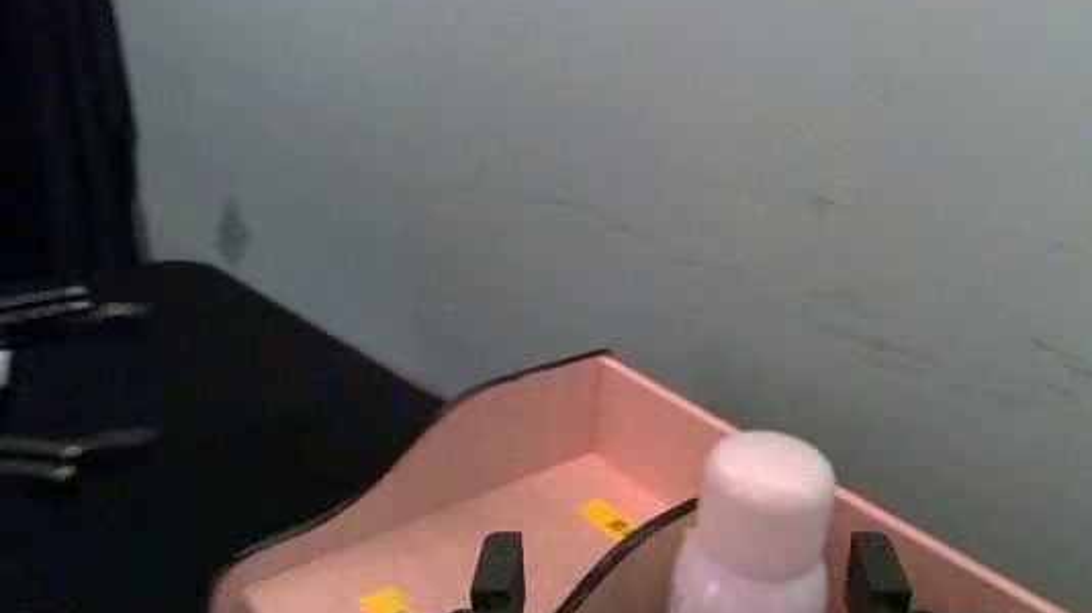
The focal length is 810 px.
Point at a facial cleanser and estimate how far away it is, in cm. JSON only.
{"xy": [747, 575], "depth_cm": 21.0}
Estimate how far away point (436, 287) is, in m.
0.594
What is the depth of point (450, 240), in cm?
56.9
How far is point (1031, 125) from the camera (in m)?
0.315
